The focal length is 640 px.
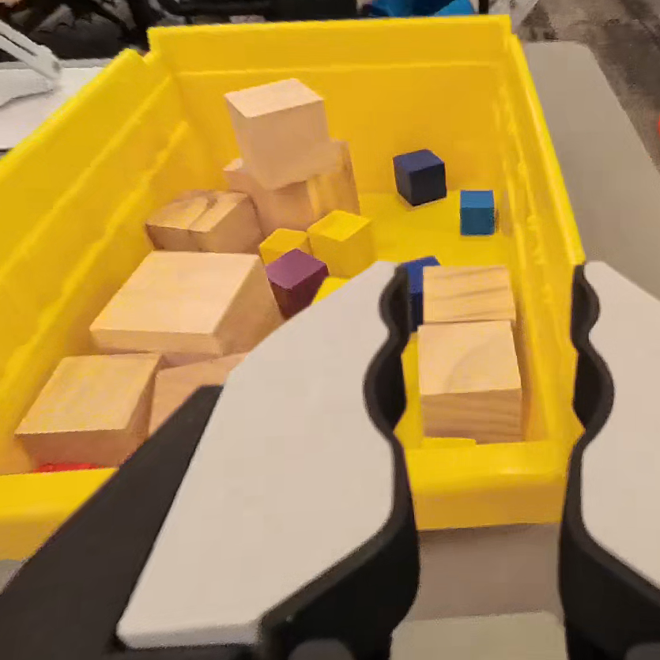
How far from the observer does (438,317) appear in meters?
0.26

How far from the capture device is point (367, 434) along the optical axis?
0.282 feet

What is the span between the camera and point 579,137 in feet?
1.47

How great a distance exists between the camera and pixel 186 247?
0.36m

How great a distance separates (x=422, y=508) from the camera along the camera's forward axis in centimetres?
20.1

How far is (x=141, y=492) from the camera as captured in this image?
8.4cm

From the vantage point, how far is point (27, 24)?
298.8cm

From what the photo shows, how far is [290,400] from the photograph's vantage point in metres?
0.09
